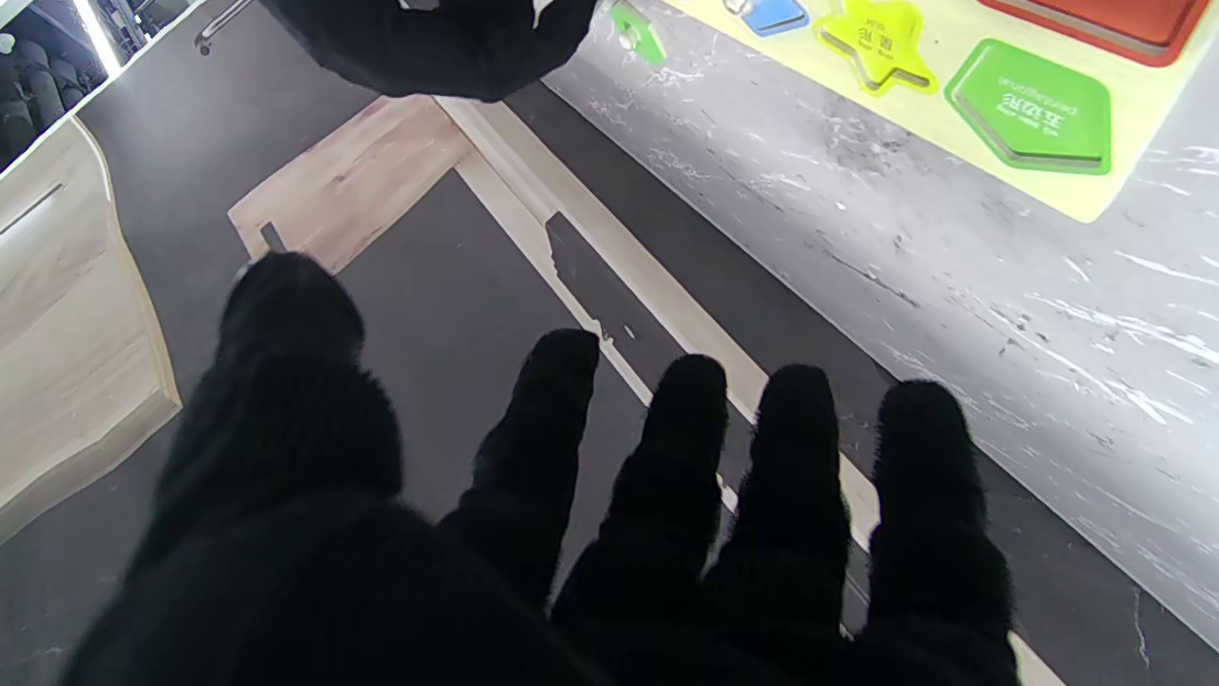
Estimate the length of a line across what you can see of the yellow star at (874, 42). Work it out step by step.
Real size: about 4.1 cm
Edges: (817, 21), (923, 61)
Size in the image = sqrt((923 - 817)^2 + (61 - 21)^2) = 113 px
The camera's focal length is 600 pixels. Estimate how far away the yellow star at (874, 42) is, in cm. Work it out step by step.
Depth = focal length * real size / size in the image = 600 * 4.1 / 113 = 21.8 cm
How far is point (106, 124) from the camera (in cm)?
99.3
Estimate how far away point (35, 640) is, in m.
0.698
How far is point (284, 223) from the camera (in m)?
0.792
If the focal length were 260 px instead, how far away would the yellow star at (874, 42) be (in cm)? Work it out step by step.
Depth = focal length * real size / size in the image = 260 * 4.1 / 113 = 9.4 cm
